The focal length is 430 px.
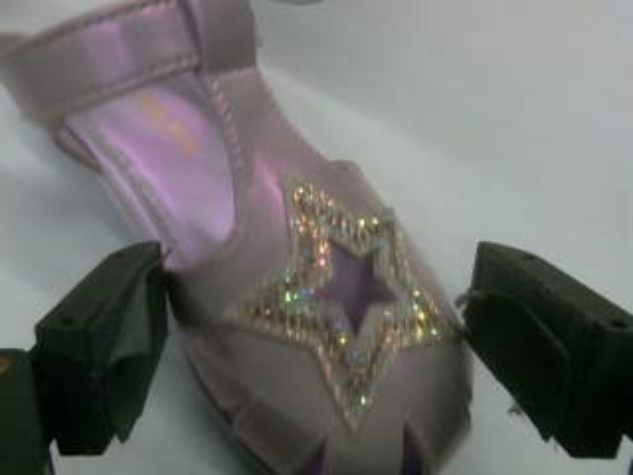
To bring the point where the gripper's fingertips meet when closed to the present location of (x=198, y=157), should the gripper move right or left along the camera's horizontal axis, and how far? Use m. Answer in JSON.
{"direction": "left", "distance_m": 0.023}

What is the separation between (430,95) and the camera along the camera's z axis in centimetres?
20.3

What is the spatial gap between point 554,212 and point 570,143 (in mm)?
46

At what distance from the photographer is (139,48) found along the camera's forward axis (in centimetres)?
8.6

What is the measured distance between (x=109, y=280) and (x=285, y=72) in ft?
0.467

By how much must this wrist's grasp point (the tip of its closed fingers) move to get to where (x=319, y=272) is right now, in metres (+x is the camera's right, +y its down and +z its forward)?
(0.002, 0.000, -0.029)

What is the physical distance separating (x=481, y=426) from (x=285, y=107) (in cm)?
13.4

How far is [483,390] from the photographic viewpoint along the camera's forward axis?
13.8 centimetres

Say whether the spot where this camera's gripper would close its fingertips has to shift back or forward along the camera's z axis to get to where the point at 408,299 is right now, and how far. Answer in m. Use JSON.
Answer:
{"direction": "back", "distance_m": 0.026}

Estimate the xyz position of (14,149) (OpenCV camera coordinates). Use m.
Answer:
(-0.103, -0.030, 0.137)

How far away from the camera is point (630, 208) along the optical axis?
200 millimetres

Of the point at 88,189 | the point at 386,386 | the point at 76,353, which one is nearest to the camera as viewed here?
the point at 76,353

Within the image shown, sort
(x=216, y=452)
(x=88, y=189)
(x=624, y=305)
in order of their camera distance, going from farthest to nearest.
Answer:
(x=624, y=305), (x=88, y=189), (x=216, y=452)

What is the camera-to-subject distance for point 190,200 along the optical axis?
8.8cm

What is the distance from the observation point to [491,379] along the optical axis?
13.5 centimetres

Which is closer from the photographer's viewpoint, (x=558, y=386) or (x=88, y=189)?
(x=558, y=386)

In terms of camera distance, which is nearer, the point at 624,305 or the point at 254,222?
the point at 254,222

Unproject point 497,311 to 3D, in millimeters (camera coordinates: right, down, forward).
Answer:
(35, 15, 88)

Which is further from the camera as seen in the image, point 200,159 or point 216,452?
point 216,452

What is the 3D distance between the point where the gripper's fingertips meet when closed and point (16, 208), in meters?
0.096

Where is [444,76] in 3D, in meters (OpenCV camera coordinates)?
(0.061, -0.078, 0.213)

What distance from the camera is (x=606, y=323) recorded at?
0.069m

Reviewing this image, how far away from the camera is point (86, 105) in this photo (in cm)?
8.8

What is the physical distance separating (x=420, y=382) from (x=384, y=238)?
0.029 meters

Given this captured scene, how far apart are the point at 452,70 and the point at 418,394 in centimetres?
18.1

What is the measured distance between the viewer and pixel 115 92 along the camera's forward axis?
88 millimetres

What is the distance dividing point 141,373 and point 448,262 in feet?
0.385
